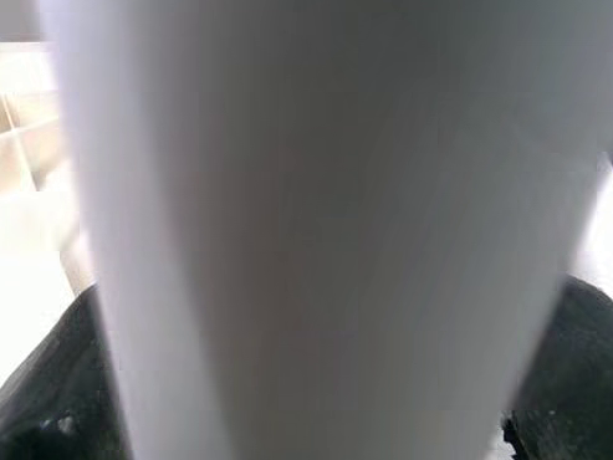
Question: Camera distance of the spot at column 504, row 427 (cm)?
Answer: 8.6

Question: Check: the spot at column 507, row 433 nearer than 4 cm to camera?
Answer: No

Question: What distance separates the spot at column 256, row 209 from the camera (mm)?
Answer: 48

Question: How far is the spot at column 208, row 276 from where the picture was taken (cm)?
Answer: 5.2

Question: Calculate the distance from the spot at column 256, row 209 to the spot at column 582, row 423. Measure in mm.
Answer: 53

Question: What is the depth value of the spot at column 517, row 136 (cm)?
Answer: 4.8

